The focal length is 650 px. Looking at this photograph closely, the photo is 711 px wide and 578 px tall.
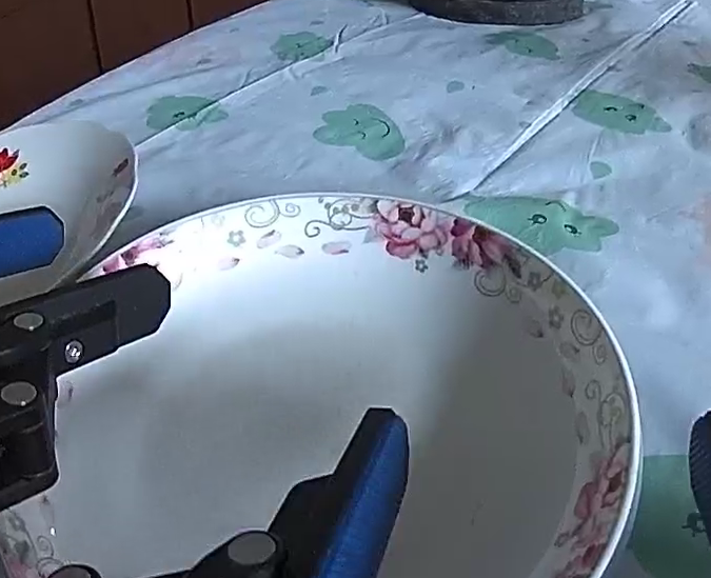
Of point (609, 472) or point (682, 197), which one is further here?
point (682, 197)

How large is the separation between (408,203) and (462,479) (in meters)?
0.093

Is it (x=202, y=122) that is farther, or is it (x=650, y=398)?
(x=202, y=122)

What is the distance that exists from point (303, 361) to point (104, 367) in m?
0.067

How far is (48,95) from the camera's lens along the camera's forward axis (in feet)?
5.974

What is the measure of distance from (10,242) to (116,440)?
2.72 inches

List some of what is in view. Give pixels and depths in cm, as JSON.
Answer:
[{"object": "wooden sideboard", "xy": [13, 27], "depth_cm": 161.5}]

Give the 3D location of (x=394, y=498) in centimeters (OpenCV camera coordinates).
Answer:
(0.5, 3.5, 10.6)

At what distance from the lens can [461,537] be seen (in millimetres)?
158

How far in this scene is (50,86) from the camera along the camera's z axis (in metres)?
1.810

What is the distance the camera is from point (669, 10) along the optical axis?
0.523 metres

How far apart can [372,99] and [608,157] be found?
5.73 inches

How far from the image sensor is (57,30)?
1740 millimetres

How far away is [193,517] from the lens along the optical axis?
0.172m

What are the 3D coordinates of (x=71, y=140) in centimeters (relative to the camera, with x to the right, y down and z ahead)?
(-15.6, -7.4, 31.6)

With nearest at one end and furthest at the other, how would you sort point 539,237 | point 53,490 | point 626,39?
point 53,490, point 539,237, point 626,39

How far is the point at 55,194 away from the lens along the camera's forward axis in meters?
0.308

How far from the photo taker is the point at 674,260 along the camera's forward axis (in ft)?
0.793
